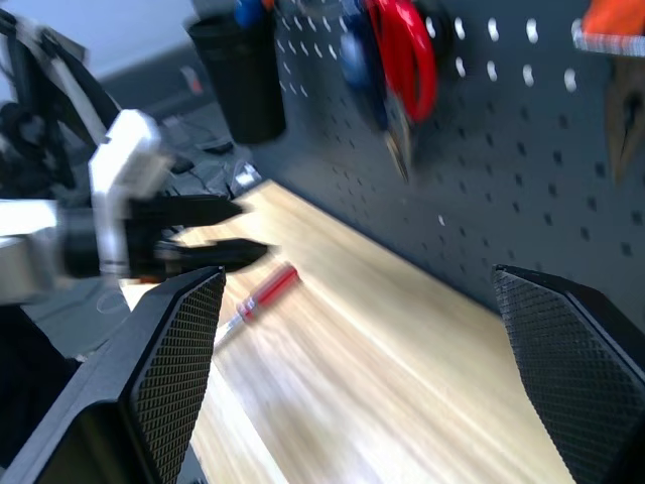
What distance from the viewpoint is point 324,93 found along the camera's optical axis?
39.5 cm

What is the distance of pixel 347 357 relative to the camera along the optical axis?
1.259ft

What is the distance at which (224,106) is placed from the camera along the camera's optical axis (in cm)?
39.9

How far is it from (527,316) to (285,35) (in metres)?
0.380

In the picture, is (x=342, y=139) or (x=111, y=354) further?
(x=342, y=139)

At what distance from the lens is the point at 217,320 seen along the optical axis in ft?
0.324

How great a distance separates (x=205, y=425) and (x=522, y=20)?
39.0 cm

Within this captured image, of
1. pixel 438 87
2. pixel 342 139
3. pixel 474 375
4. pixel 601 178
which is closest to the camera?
pixel 601 178

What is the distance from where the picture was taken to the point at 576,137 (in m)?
0.222

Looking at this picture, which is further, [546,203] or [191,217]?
[191,217]

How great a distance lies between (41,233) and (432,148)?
11.13 inches

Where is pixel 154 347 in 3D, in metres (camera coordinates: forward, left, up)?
(0.067, 0.027, -0.018)

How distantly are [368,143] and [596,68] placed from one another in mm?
208

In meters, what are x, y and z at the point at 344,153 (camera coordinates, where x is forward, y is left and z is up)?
(0.433, -0.029, 0.095)

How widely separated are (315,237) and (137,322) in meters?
0.465

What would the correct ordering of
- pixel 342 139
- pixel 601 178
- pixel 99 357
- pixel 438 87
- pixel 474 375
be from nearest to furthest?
pixel 99 357
pixel 601 178
pixel 438 87
pixel 474 375
pixel 342 139

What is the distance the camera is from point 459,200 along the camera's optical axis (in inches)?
12.91

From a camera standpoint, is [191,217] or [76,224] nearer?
[76,224]

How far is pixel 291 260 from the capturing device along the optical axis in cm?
51.3

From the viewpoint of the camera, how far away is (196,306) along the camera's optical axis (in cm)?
8.4

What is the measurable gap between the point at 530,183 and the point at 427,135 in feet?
0.281

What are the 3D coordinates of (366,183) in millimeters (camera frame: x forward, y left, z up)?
(432, -53, 63)

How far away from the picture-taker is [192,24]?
40.1 cm
